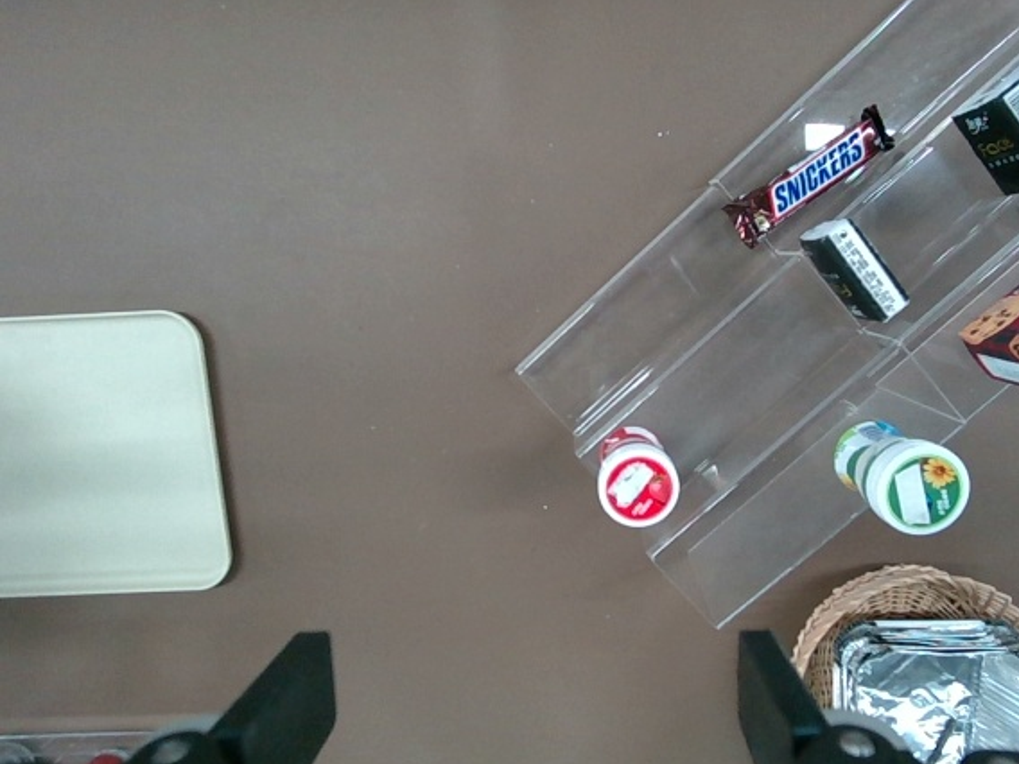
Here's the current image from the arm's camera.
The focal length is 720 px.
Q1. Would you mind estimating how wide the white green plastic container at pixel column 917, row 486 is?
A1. ~0.045 m

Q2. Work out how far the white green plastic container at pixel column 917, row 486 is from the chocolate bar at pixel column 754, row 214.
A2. ~0.234 m

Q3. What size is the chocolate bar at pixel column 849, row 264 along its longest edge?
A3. ~0.074 m

